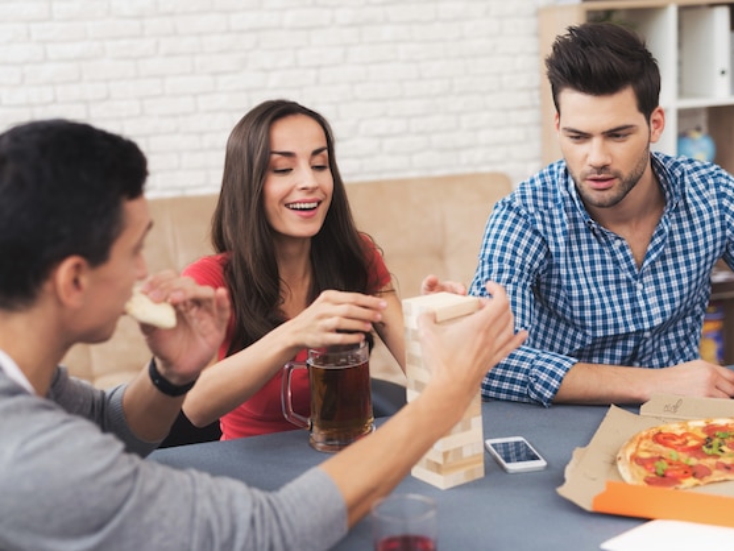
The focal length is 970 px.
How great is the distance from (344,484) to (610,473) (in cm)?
46

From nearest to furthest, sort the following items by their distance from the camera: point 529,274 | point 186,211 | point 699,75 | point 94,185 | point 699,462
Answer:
point 94,185 < point 699,462 < point 529,274 < point 186,211 < point 699,75

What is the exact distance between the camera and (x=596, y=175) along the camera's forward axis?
223cm

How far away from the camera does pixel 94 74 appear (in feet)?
12.4

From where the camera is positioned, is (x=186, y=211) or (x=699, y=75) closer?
(x=186, y=211)

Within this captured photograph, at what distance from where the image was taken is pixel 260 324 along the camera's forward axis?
82.4 inches

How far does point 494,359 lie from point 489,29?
3003mm

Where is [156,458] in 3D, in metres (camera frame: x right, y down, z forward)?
(-0.37, 0.32, 1.70)

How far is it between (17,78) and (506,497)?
297 centimetres

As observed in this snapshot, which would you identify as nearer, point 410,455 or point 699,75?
point 410,455

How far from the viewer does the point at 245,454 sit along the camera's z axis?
1.70 meters

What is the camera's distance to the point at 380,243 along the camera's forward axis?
3.74 meters

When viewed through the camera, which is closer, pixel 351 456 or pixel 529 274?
pixel 351 456

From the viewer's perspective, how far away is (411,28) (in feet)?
13.4

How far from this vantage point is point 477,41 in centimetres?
416

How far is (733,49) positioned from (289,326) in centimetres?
318

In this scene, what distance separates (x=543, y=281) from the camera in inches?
91.6

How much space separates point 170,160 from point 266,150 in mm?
1841

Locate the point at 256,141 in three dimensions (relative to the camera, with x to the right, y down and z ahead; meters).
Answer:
(-0.25, -0.30, 2.17)

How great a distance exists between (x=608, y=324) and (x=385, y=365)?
1.51 m

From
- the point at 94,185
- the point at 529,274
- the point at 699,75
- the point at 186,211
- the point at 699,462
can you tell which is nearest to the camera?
the point at 94,185

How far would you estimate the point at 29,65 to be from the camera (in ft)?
12.2

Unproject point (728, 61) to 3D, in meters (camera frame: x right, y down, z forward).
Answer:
(1.54, -0.91, 4.13)
